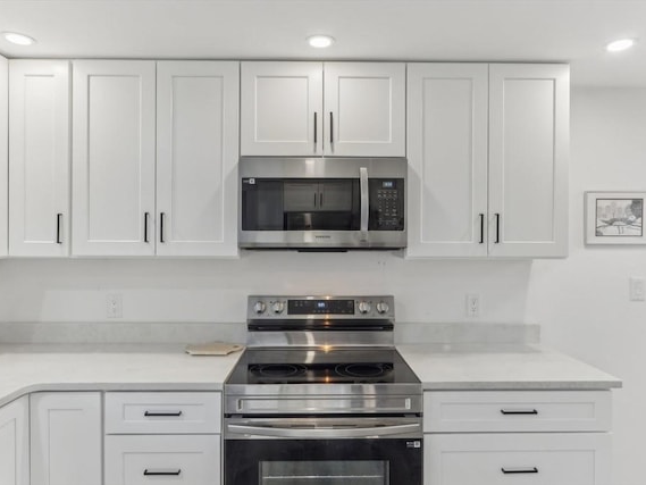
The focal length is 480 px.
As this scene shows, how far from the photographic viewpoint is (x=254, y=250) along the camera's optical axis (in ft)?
7.95

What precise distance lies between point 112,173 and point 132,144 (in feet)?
0.52

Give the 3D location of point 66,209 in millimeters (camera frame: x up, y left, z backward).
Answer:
(153, 1192, -2244)

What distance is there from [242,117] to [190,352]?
1.13 metres

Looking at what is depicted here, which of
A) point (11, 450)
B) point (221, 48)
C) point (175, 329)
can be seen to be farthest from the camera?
point (175, 329)

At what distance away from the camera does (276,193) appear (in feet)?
7.25

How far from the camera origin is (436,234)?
7.46ft

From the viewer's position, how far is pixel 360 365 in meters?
2.21

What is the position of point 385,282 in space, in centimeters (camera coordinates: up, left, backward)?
(-21, -33, -257)

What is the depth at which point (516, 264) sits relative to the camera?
2.60 meters

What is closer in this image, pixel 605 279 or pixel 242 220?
pixel 242 220

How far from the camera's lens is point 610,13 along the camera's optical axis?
1.79 meters

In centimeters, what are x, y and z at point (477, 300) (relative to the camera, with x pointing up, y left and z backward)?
(-31, -83, -258)

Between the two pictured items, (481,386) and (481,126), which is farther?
(481,126)

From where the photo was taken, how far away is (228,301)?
2.57 meters

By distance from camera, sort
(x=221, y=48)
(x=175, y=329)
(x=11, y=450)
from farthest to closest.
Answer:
(x=175, y=329)
(x=221, y=48)
(x=11, y=450)

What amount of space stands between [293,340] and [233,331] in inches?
13.4

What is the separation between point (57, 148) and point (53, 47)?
0.44m

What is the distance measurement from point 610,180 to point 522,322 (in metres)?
0.90

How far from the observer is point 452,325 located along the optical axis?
256 centimetres

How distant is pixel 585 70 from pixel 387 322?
1587 millimetres

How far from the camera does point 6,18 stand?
1.87 meters

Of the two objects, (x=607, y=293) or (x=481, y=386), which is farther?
(x=607, y=293)
